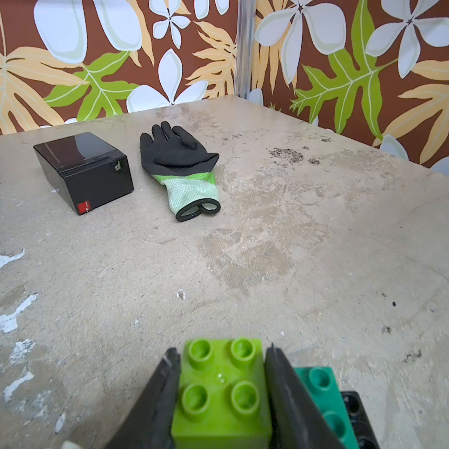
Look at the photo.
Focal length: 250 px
Q: What is the separation between the fingertips and the lime brick near [223, 418]? Answer in a sentence.
A: The Euclidean distance from the gripper fingertips to the lime brick near [223, 418] is 20 mm.
